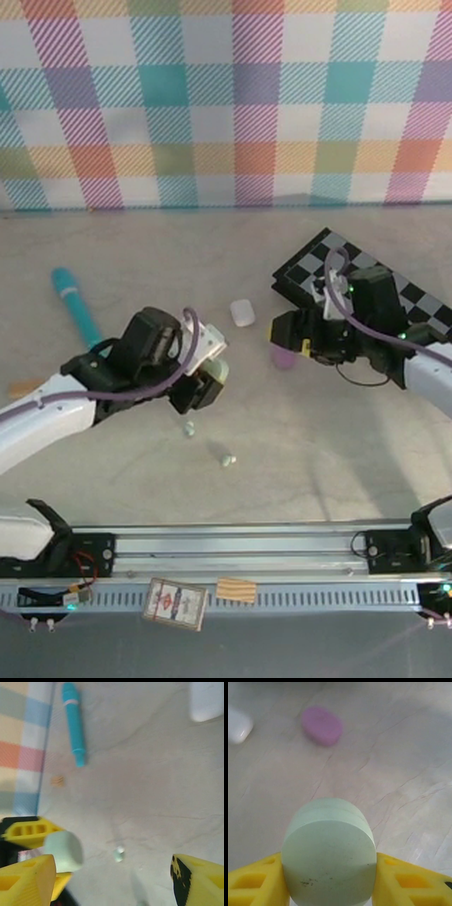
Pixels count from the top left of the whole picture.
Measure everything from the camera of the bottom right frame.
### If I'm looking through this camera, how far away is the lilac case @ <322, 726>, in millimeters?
around 243 millimeters

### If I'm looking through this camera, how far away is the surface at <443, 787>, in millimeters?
around 267 millimeters

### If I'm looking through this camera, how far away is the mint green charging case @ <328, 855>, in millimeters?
around 71 millimeters

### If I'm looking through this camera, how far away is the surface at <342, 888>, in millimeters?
around 76 millimeters

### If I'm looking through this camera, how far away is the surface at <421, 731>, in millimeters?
around 292 millimeters

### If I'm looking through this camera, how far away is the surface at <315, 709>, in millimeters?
around 250 millimeters

